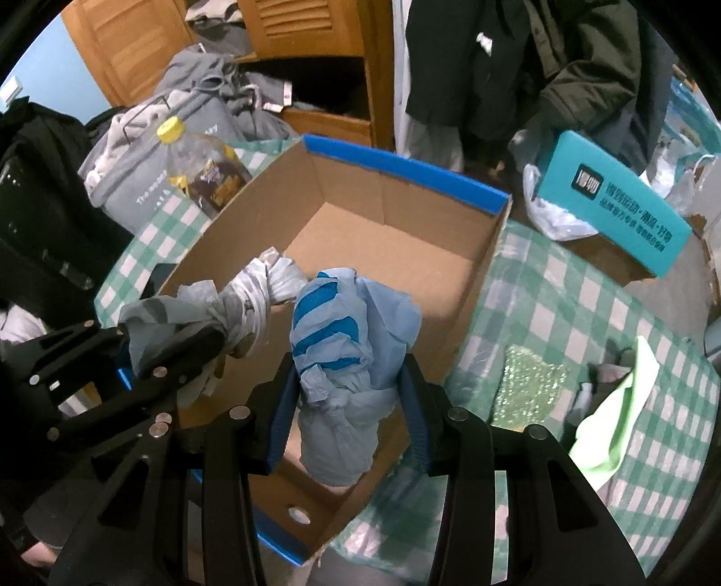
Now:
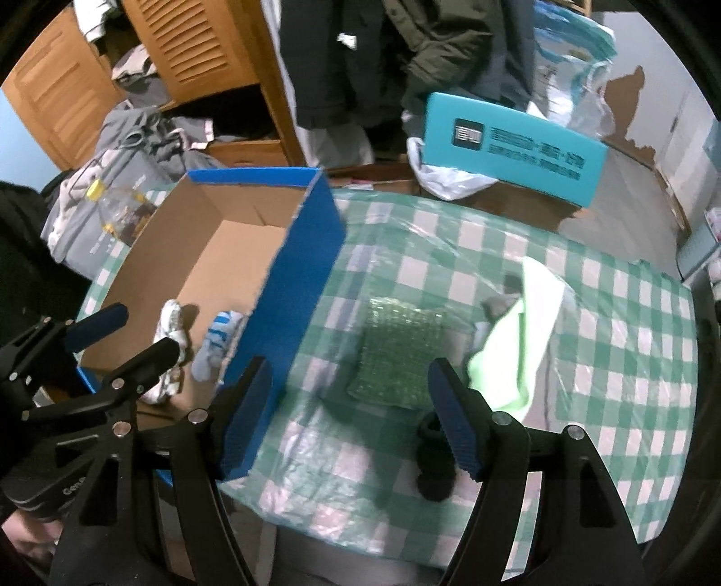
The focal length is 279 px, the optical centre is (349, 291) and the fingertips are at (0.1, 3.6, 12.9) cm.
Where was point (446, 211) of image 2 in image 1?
[573, 263]
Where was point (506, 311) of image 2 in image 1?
[617, 383]
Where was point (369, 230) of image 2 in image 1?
[507, 265]
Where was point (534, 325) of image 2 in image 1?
[637, 403]
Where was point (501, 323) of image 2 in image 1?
[613, 394]
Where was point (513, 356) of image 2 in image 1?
[612, 424]
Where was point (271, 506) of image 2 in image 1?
[360, 549]
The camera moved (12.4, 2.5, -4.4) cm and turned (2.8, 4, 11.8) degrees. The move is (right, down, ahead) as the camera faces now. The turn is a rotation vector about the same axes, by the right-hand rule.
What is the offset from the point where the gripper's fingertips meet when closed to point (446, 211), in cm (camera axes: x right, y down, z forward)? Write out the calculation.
Match in image 1: (573, 263)
Lens distortion: too large to triangulate
Depth by eye ≈ 32.4 cm
Right of the camera ≈ 12.2 cm
Down from the camera ≈ -10.0 cm
Offset = (right, down, depth) - fingertips = (12.2, -10.0, 32.4) - (0.1, 3.6, 12.9) = (12.1, -13.6, 19.5) cm
Would the fingertips close on that exact spot? no
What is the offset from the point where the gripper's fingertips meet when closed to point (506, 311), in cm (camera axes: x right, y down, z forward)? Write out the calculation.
Match in image 1: (617, 383)
Lens distortion: too large to triangulate
Depth by eye ≈ 22.6 cm
Right of the camera ≈ 14.5 cm
Down from the camera ≈ 1.8 cm
Offset = (right, down, depth) - fingertips = (14.5, 1.8, 22.6) - (0.1, 3.6, 12.9) = (14.4, -1.8, 9.7) cm
Would the fingertips close on that exact spot? no
